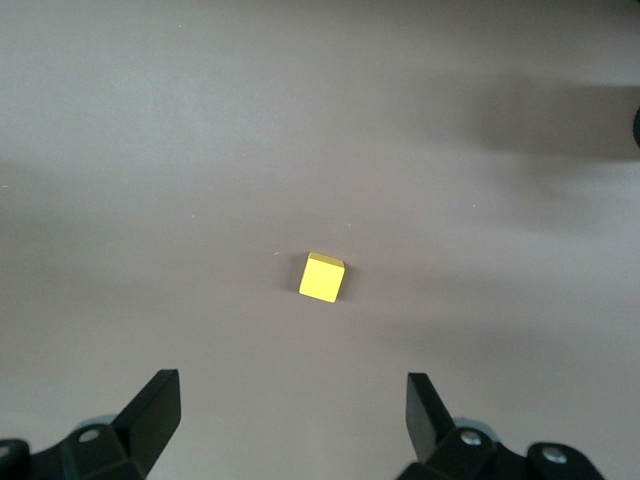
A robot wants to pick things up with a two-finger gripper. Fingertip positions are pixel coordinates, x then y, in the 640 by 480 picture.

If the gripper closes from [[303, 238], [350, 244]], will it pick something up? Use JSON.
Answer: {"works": false, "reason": "misses"}

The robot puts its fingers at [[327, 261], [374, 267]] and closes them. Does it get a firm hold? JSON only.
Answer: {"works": false, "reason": "finger_hits_object"}

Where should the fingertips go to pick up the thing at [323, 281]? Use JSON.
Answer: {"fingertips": [[298, 267], [346, 282]]}

